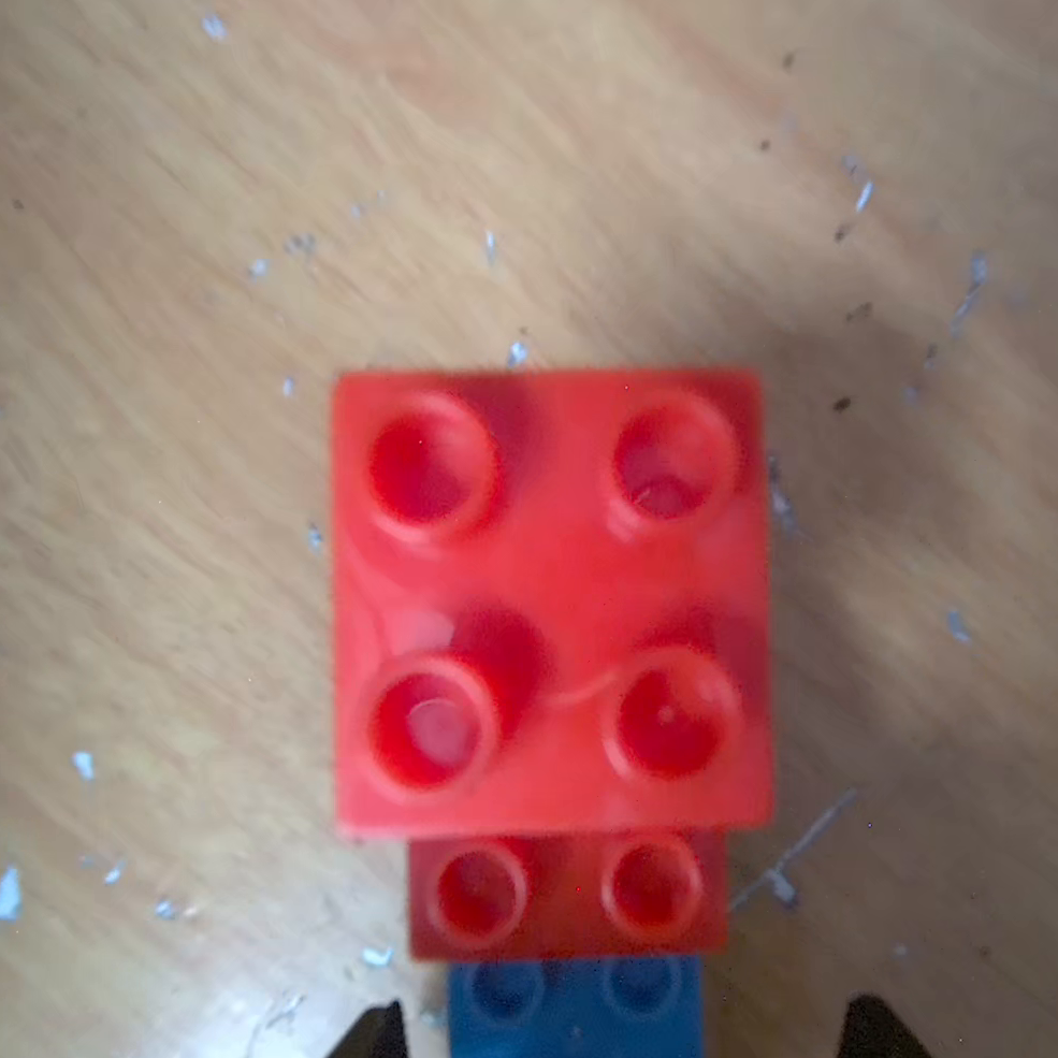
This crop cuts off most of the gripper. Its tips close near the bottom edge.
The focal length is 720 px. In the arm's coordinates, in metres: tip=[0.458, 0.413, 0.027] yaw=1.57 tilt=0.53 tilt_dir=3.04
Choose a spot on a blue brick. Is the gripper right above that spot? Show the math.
Blue brick: pixel (574, 1037)
Where the gripper would land: (605, 1043)
Gap right in the image ≈ -0.004 m
Gap up in the image ≈ 0.007 m
Image right, in the arm's axes = (cos(yaw), sin(yaw)) = (cos(1.57), sin(1.57)) = (0.001, 1.000)
Image up, in the arm's axes = (-sin(yaw), cos(yaw)) = (-1.000, 0.001)
Move = gap right × image right + gap up × image up = -0.004 × (0.001, 1.000) + 0.007 × (-1.000, 0.001) = (-0.007, -0.004) m
Goal = tip + move = (0.458, 0.413) + (-0.007, -0.004) = (0.451, 0.409) m
Length of the move = √((-0.007)² + (-0.004)²) = 0.008 m
Lined up (within 0.02 m)? 0.008 < 0.02, so yes
